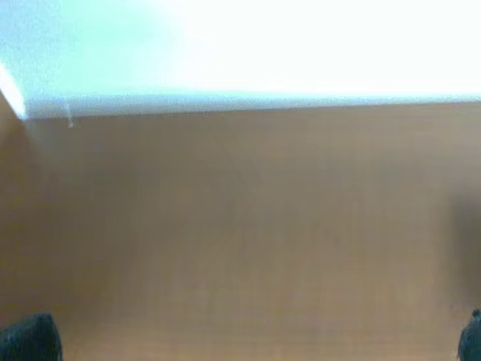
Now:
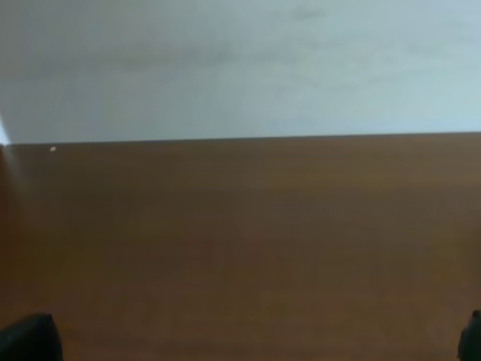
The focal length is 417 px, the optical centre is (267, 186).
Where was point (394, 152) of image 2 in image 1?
[383, 125]
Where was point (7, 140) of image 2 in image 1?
[25, 114]
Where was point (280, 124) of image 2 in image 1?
[279, 95]
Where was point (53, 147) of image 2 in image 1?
[70, 123]
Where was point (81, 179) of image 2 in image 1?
[105, 160]
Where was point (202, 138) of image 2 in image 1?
[208, 108]
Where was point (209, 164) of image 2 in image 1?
[217, 141]
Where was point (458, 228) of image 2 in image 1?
[430, 211]
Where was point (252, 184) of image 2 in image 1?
[258, 165]
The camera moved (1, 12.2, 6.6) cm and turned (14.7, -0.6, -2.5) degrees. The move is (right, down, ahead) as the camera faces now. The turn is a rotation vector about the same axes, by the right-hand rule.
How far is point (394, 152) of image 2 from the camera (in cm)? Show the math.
Same point in image 1: (383, 125)
Lens distortion: small
Corrected for the turn = (383, 125) rotated by (-14.7, 0.6, 2.5) degrees = (388, 238)
Disparity in y = 238 − 152 = 86 px
Pixels from centre = 238 − 186 = 52 px
Depth = (focal length × move down − pixels from centre × move ahead) ÷ disparity = (417 × 12.2 − 52 × 6.6) ÷ 86 = (5087.4 − 343.2) ÷ 86 = 4744.2 ÷ 86 = 55.2 cm
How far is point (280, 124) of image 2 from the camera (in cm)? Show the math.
Same point in image 1: (279, 95)
Lens distortion: small
Corrected for the turn = (279, 95) rotated by (-14.7, 0.6, 2.5) degrees = (285, 204)
Disparity in y = 204 − 124 = 80 px
Pixels from centre = 204 − 186 = 18 px
Depth = (focal length × move down − pixels from centre × move ahead) ÷ disparity = (417 × 12.2 − 18 × 6.6) ÷ 80 = (5087.4 − 118.8) ÷ 80 = 4968.6 ÷ 80 = 62.1 cm
